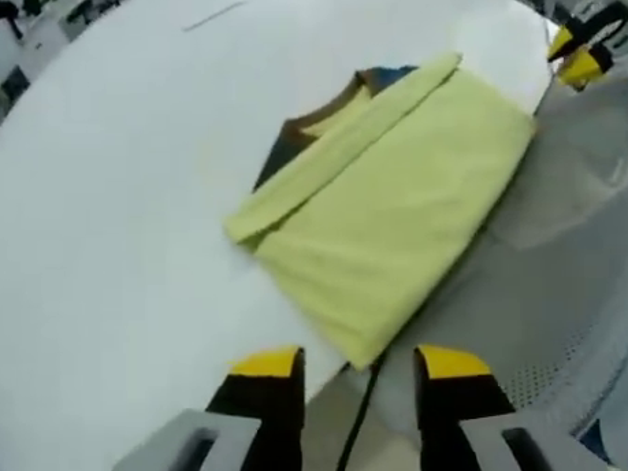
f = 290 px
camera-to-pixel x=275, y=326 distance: 235mm.
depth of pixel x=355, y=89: 317mm.
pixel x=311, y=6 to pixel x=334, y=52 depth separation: 61mm.
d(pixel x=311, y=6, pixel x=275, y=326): 521mm.
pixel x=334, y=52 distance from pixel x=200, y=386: 428mm.
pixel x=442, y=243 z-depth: 238mm.
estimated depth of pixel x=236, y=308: 243mm.
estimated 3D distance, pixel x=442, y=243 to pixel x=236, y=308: 190mm.
